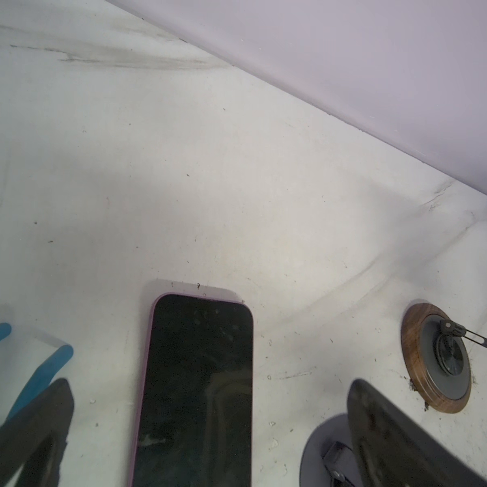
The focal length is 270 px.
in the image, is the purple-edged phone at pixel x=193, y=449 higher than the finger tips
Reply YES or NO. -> NO.
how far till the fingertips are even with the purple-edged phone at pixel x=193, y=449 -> 2.6 centimetres in the pointing direction.
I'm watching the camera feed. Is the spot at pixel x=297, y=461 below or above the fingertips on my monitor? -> In the photo, the spot at pixel x=297, y=461 is below the fingertips.
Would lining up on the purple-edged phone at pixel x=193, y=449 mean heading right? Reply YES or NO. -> NO
